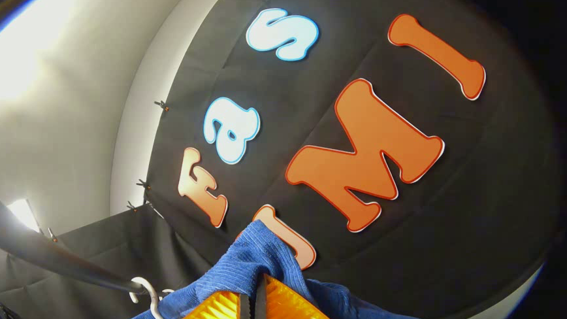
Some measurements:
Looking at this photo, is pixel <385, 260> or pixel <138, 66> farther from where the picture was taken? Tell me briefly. Farther: pixel <138, 66>
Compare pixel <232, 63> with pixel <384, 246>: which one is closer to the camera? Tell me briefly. Should be pixel <384, 246>.
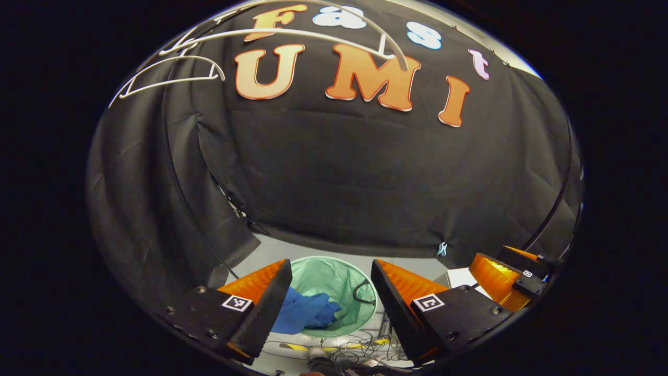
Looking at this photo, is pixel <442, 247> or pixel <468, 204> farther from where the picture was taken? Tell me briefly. Farther: pixel <442, 247>
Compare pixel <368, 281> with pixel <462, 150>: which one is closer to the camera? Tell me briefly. Should be pixel <368, 281>.
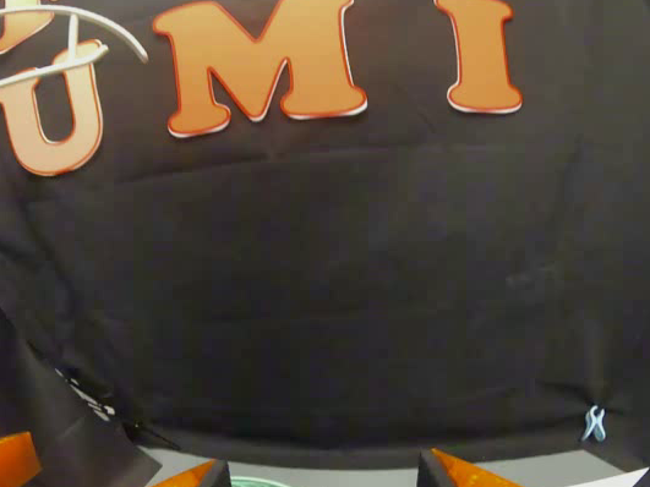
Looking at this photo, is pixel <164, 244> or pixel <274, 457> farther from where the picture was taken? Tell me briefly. Farther: pixel <274, 457>
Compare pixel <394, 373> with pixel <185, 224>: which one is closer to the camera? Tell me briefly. Should be pixel <185, 224>.
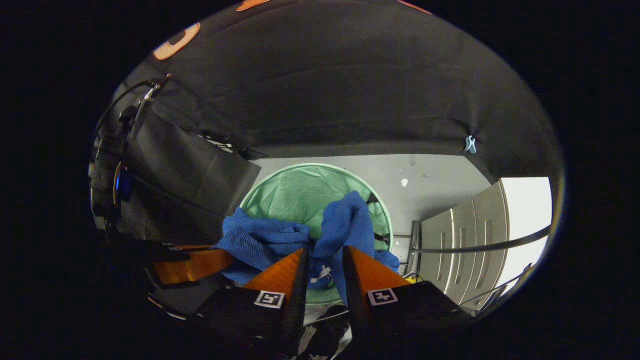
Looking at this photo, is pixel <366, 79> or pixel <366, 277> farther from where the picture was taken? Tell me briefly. Farther: pixel <366, 79>
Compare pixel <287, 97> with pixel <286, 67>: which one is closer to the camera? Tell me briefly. Should be pixel <286, 67>.
